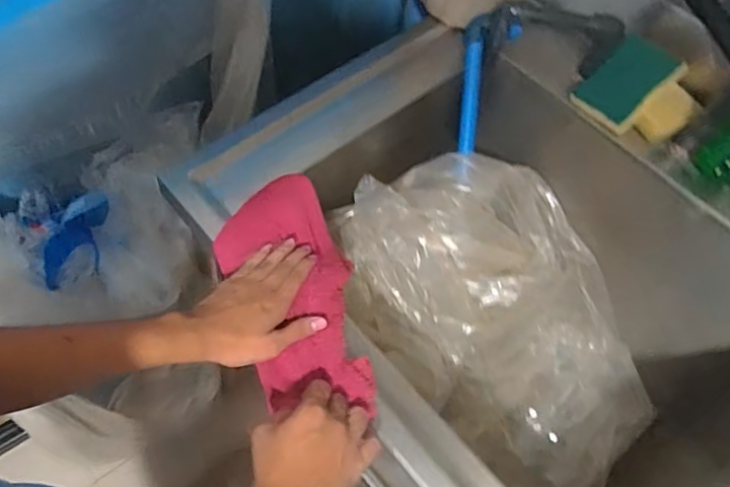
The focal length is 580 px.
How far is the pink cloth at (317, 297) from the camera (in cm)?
62.7
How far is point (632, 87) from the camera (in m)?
0.704
